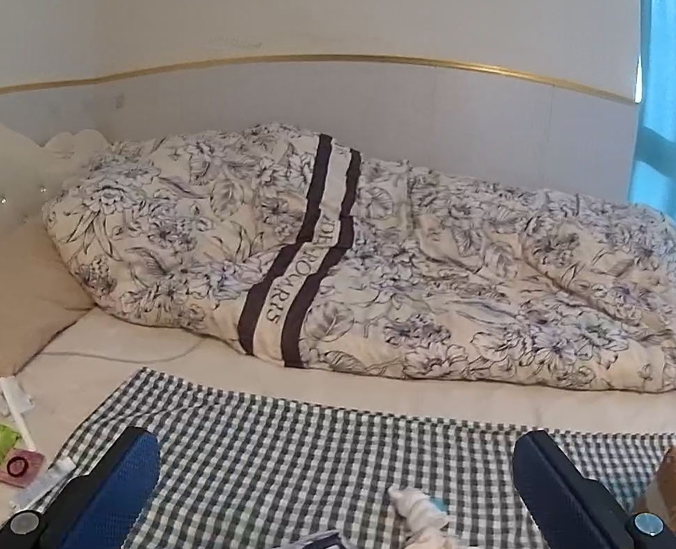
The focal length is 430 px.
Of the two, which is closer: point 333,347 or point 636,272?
point 333,347

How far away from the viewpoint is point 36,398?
592mm

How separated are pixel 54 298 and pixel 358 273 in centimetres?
68.8

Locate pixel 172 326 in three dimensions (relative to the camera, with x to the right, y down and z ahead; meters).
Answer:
(-0.344, 0.105, 0.844)

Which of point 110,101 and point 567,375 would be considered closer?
point 567,375

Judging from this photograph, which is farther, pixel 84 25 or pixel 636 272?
pixel 84 25

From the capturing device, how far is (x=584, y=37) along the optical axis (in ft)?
3.63

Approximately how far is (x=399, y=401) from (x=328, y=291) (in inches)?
10.82

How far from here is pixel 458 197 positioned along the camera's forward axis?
1.05m

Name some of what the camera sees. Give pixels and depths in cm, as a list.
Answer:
- checked cloth [226,424]: 59.2 cm

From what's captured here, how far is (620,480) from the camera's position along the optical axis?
465 millimetres

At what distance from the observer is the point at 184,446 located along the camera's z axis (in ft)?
1.78

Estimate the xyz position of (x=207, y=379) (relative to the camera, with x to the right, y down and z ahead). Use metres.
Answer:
(-0.224, 0.178, 0.702)

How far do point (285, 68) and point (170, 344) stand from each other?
1.02 m

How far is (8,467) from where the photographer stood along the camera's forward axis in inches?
17.31

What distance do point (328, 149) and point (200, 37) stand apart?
2.592ft

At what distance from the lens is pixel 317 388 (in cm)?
69.2

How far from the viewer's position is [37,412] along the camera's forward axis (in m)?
0.56
